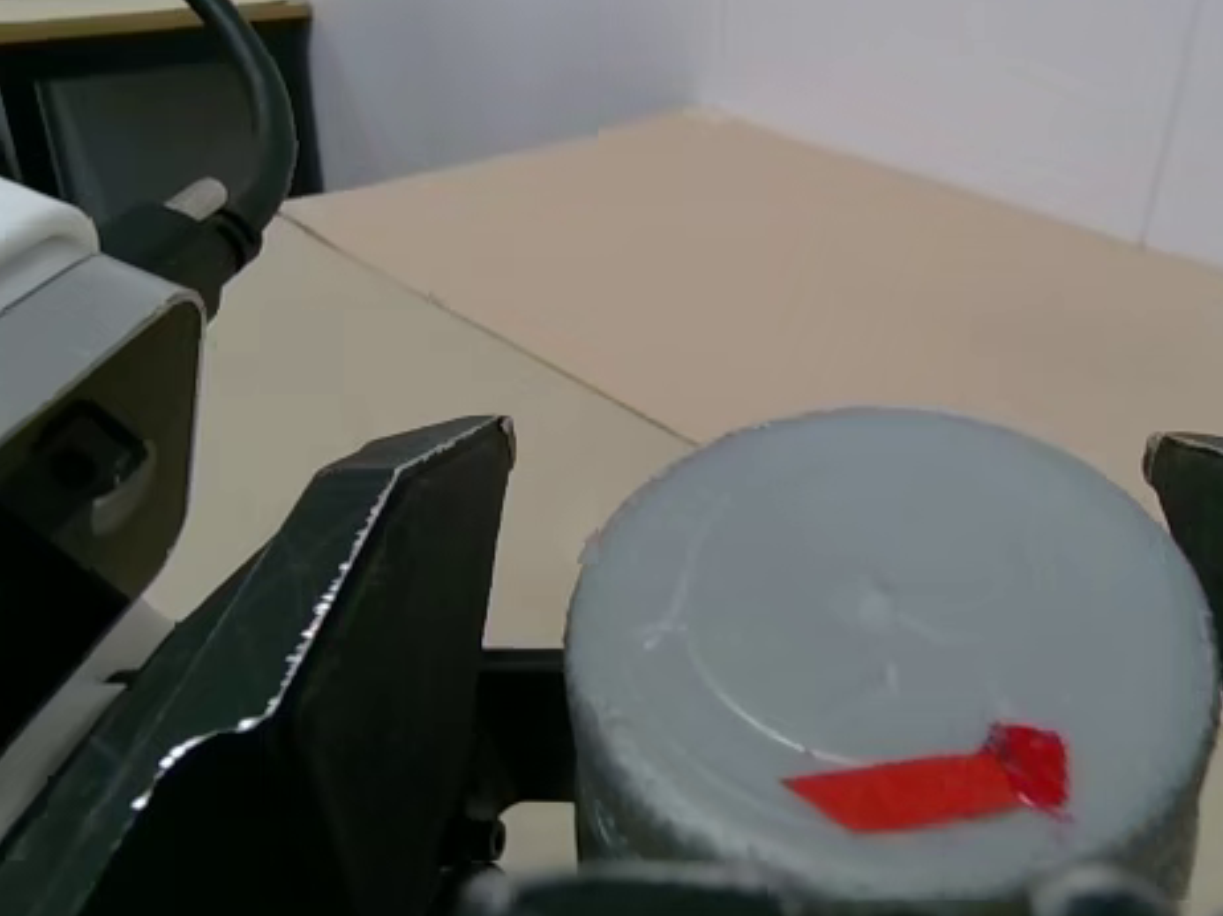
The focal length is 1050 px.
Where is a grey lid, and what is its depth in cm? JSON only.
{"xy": [853, 589], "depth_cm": 7.4}
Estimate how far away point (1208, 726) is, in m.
0.067
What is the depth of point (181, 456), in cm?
12.2
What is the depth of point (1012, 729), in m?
0.066
